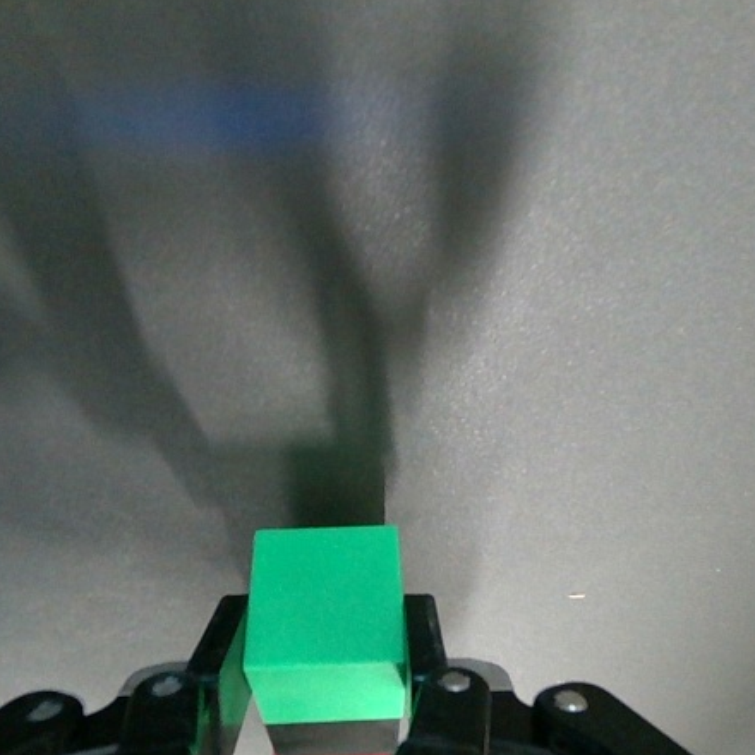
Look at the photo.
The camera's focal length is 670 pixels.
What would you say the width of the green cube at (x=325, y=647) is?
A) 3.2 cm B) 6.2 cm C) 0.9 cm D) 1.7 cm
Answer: A
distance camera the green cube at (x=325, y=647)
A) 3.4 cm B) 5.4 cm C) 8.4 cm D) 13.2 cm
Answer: D
